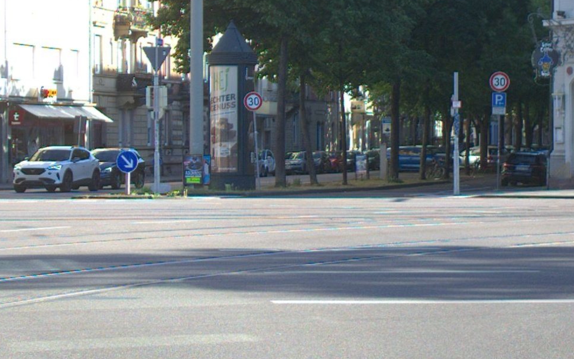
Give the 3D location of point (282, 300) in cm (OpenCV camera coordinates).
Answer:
(-4, 102, 1724)

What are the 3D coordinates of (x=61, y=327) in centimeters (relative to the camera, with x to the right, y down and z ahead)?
(-164, 107, 1469)

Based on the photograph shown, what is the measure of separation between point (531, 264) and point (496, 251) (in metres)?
1.90

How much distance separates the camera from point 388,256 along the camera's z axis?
22746mm

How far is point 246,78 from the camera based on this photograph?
213 ft

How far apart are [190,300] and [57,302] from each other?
3.68 ft

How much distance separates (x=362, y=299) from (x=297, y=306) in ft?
2.92

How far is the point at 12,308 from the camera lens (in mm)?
16173

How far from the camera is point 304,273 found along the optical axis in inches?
782

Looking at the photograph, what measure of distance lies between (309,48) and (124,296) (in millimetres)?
56558

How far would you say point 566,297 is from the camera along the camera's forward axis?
18.0 m

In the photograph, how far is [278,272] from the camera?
66.1 ft

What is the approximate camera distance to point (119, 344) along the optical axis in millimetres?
13625

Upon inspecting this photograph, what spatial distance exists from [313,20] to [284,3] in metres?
1.40

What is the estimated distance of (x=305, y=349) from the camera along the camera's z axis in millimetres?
13514

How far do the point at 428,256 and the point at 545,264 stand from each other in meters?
1.52

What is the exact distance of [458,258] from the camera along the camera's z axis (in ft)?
74.2

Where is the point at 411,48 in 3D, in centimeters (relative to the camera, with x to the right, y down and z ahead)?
(458, -482, 7506)
